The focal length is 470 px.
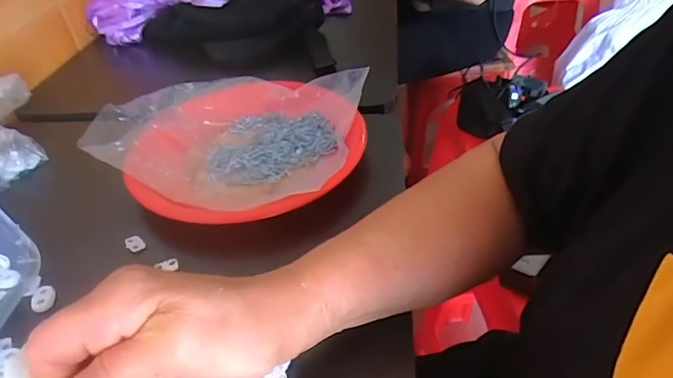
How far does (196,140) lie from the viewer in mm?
488

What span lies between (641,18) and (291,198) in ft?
4.802

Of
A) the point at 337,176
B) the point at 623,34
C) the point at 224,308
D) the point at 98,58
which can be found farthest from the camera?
the point at 623,34

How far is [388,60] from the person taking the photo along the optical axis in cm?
113.4

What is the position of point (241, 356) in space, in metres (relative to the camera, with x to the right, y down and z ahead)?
(-0.042, 0.073, 0.206)

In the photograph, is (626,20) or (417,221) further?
(626,20)

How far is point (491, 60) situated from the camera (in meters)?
1.221

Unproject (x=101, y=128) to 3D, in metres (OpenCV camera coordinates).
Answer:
(-0.217, -0.056, 0.433)

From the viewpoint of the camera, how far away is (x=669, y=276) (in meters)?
0.192

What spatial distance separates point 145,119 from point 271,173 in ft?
0.436

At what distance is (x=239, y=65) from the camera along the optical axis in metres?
0.684

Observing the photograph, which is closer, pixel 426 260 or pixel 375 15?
pixel 426 260

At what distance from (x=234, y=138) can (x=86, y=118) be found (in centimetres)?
20.2

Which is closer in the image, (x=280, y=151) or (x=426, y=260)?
(x=426, y=260)

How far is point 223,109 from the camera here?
1.756ft

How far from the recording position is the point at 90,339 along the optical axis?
0.658ft

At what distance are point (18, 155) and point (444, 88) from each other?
105.2 cm

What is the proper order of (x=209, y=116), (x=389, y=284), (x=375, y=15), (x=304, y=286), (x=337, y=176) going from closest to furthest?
(x=304, y=286), (x=389, y=284), (x=337, y=176), (x=209, y=116), (x=375, y=15)

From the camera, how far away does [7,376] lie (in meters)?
0.293

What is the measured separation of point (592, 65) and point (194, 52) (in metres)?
1.291

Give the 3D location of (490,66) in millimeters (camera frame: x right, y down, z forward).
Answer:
(404, -321, 1229)

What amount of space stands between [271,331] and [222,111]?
36.5 centimetres

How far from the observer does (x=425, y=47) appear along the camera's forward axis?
3.421 feet
